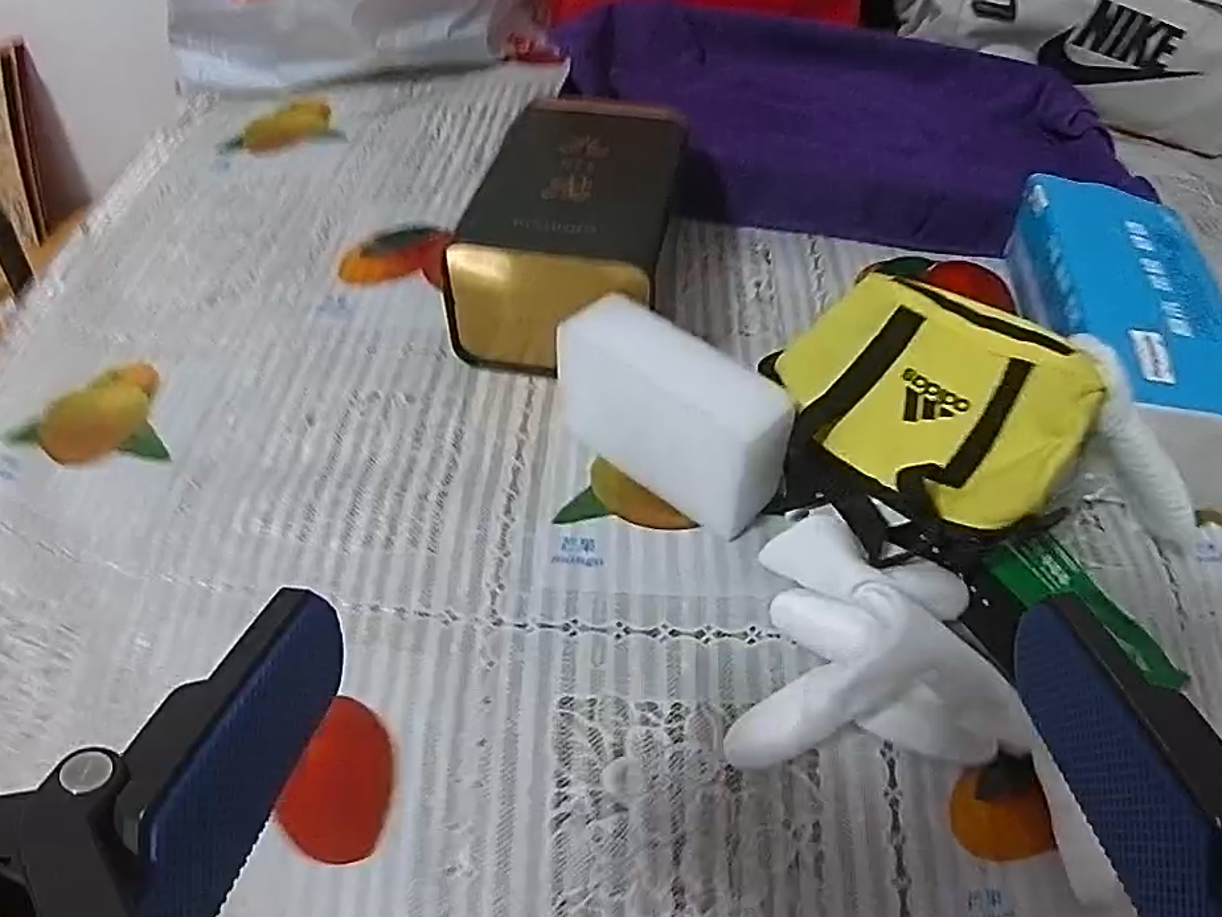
In this photo, would you say the waist bag at column 1090, row 17 is down or up from the tissue pack?
up
Seen in the photo, is the sponge positioned left or right of the folded cloth at column 865, row 136?
left
Please say whether the tin at column 568, row 229 appears left or right of the tissue pack in the photo.
left
Is the tin at column 568, row 229 located up or down from the gloves, as seen in the picture?
up
Picture the camera frozen in place: which way must the waist bag at column 1090, row 17 move to reach the horizontal centre of the image?
left
Looking at the picture, would you say the gloves is left or right of the tin at column 568, row 229?
right
To reach where the folded cloth at column 865, row 136 sits, must the gloves move closer to the camera or farther from the camera?
farther
As seen in the frame, should the yellow pouch be carried up or down to reach the waist bag at column 1090, row 17?
up
